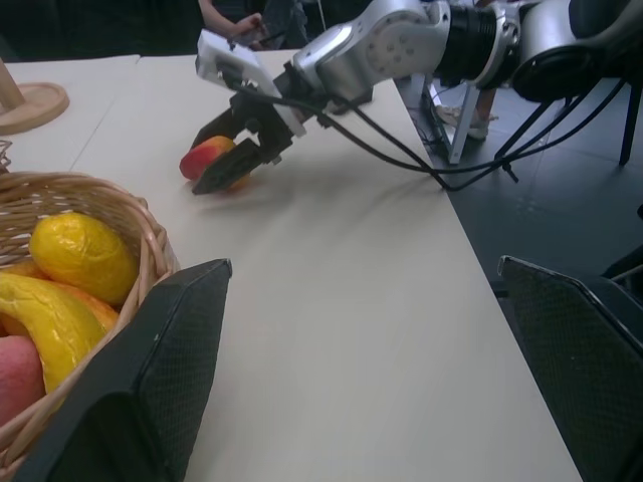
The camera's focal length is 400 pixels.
1. How far is point <290, 110> away from point <461, 273>, in millimetres? Leave out the unit.
189
2. does point <290, 110> sit further than 170 millimetres away from the lens
Return a boolean.
true
3. Given point <162, 329> and point <461, 273>, return the one closer to the camera.
point <162, 329>
4. Point <58, 159> is how far from the camera, in millimetres? Leave out the unit.
460
5. how far apart point <103, 317> and point <162, 329>
Use millimetres. Leave out the unit.
190
6. Measure the straight-line distance from point <625, 65> to point <451, 41>. Use millimetres. Leave out the unit.
132
